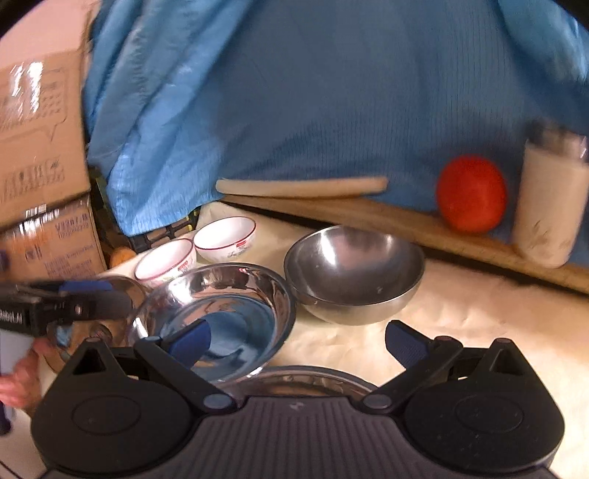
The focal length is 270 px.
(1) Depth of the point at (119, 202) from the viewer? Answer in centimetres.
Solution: Approximately 31.3 cm.
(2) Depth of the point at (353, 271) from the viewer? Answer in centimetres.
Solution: Approximately 26.0 cm.
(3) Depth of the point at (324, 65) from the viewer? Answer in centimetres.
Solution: Approximately 26.0 cm.
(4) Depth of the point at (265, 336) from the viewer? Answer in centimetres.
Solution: Approximately 22.2 cm.
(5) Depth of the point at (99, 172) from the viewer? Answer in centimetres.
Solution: Approximately 27.3 cm.
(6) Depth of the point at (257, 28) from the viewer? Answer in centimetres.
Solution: Approximately 25.3 cm.
